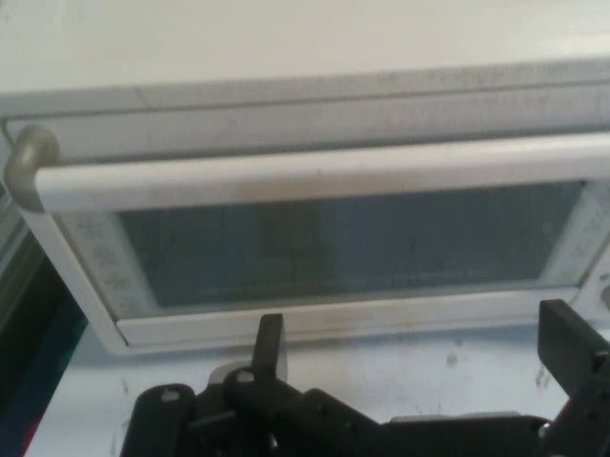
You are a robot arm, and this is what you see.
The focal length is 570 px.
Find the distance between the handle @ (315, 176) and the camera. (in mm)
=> Its depth is about 291 mm.
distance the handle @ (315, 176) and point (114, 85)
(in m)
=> The distance is about 0.114 m.
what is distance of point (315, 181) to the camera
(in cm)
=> Maybe 29.3 cm.
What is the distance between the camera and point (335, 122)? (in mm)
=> That's 323 mm.
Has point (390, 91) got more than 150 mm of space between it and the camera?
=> yes
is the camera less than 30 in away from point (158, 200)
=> yes
